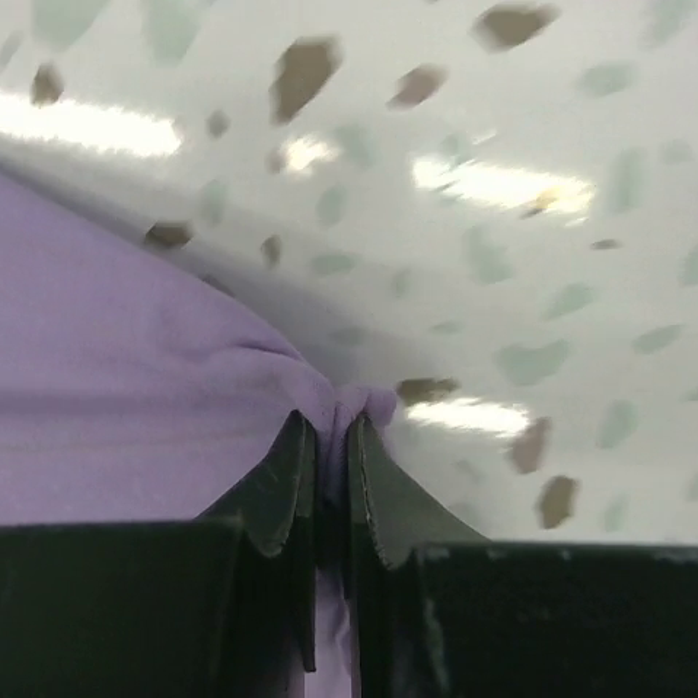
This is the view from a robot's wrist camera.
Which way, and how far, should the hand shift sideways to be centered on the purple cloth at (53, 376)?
left: 0.082 metres
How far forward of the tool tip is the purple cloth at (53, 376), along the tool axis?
approximately 0.020 metres
